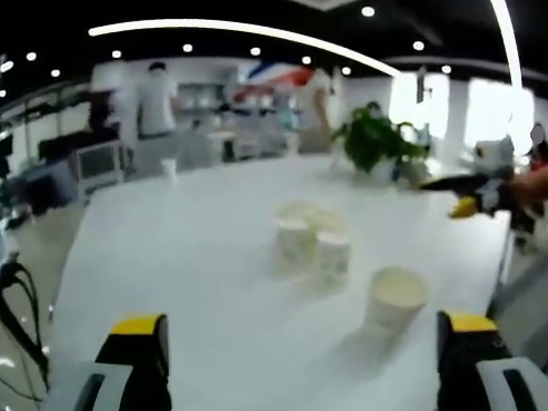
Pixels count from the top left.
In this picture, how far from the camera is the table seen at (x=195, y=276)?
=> 15.0 inches.
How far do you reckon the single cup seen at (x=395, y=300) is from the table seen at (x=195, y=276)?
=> 12.4 inches.
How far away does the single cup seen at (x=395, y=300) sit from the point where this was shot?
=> 8.0 inches.
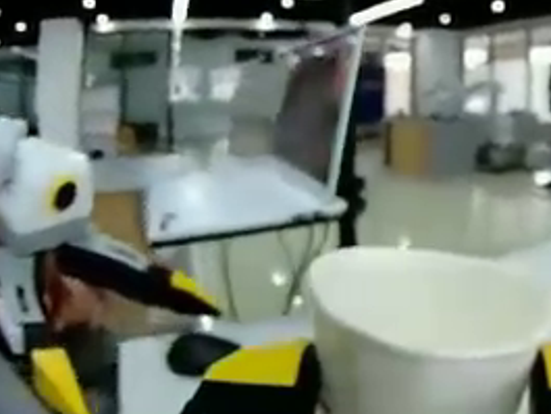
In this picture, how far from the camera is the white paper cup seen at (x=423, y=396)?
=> 3.3 inches.
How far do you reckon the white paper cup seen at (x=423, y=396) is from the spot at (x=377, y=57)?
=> 240.2 inches.
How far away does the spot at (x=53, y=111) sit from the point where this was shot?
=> 231.6 inches.
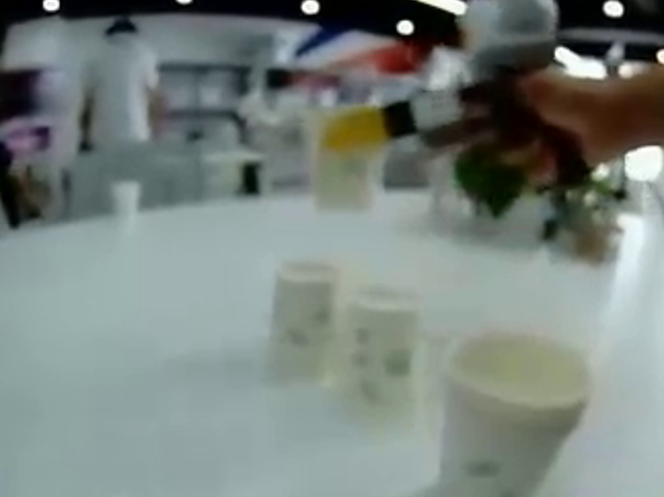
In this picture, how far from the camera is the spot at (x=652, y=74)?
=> 9.7 inches.
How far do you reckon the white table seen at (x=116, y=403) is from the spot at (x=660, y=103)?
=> 18.6 inches.
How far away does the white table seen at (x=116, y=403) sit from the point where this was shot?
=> 11.8 inches.
